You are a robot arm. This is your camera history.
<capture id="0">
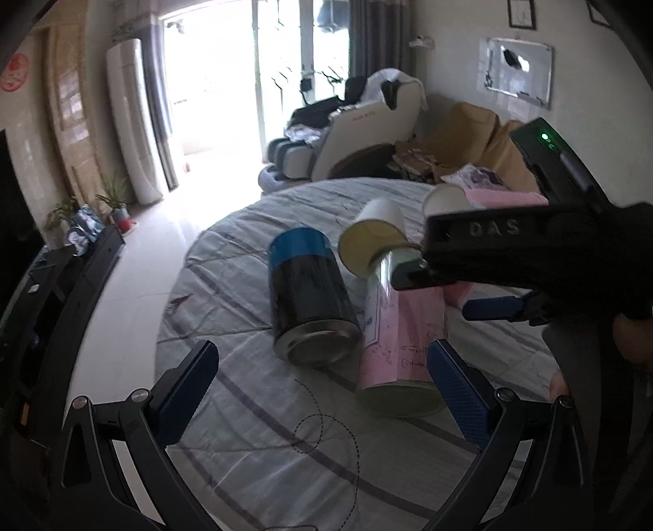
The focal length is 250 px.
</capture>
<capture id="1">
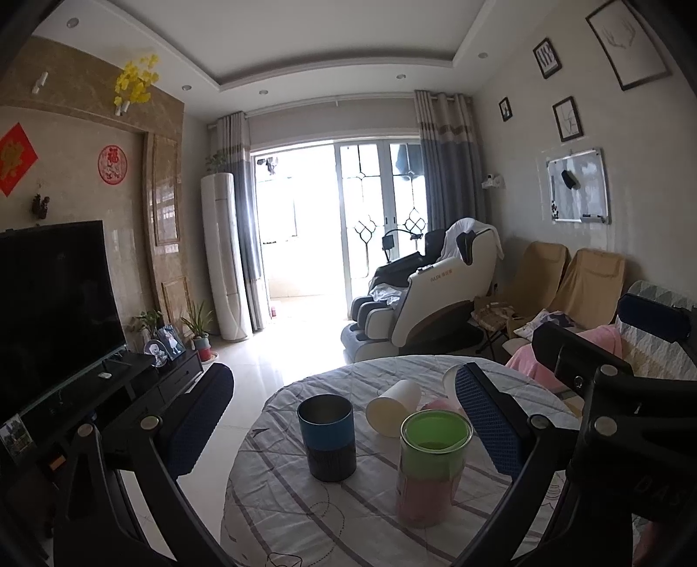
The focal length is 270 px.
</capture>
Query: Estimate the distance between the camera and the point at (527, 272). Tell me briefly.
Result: Depth: 1717 millimetres.
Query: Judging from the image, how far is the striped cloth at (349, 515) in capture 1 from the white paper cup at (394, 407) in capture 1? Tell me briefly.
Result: Just about 168 millimetres.
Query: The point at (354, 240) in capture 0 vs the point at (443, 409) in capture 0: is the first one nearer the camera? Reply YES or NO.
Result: NO.
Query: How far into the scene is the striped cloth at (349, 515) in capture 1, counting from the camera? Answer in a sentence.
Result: The striped cloth at (349, 515) in capture 1 sits about 225 millimetres away.
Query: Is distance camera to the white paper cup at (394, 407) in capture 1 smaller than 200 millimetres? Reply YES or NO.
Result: NO.
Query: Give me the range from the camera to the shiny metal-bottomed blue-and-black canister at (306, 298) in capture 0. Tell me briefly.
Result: 172 millimetres from the camera.
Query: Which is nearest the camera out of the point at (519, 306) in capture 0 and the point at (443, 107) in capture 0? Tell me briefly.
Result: The nearer one is the point at (519, 306) in capture 0.
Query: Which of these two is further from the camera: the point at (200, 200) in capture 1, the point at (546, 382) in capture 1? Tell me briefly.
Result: The point at (200, 200) in capture 1 lies farther out.
